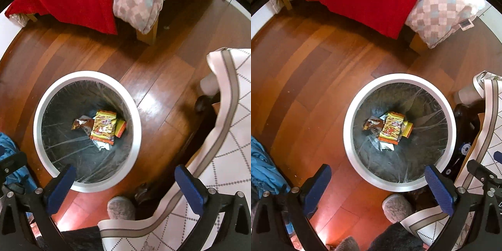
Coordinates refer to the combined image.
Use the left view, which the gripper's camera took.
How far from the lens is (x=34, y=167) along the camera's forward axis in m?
0.526

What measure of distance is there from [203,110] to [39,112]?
546 millimetres

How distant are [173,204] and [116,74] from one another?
0.498 m

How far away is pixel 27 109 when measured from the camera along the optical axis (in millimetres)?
545

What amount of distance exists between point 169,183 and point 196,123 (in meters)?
0.278

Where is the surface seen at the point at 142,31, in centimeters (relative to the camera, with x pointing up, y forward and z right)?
(31.2, 30.2, 5.5)

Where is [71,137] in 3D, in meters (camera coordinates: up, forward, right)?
(-0.037, 0.353, -0.175)

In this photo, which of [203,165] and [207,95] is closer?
[203,165]

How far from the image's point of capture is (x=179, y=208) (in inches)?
6.06

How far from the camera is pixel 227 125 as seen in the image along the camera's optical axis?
0.166 m

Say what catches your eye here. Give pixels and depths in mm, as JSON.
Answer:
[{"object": "snack bag", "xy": [104, 125], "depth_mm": 382}]

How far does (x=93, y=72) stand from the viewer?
210 mm

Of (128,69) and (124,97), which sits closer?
(124,97)

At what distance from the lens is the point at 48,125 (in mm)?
260

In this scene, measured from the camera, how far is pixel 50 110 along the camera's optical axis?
253 mm

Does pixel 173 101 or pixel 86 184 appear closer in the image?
pixel 86 184

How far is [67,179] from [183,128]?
461 millimetres

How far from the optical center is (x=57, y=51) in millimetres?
534
